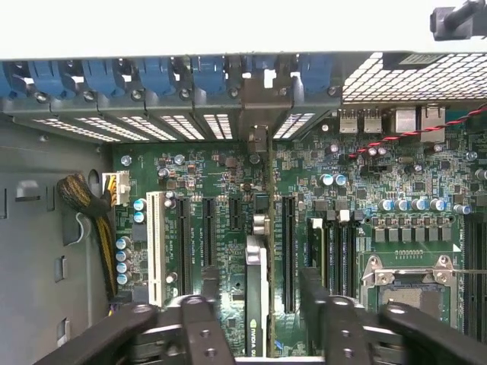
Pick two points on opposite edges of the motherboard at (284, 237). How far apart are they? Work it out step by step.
True span ~ 27.9 cm
Endpoints: (116, 244), (478, 231)
Apparent span = sqrt((478 - 116)**2 + (244 - 231)**2) = 362 px
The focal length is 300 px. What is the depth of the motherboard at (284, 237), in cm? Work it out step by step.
Depth = focal length * true span / apparent span = 300 * 27.9 / 362 = 23.1 cm
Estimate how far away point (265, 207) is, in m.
0.220
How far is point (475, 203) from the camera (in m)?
0.232
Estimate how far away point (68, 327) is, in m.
0.183
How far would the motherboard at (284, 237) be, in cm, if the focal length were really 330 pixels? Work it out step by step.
Depth = focal length * true span / apparent span = 330 * 27.9 / 362 = 25.4 cm
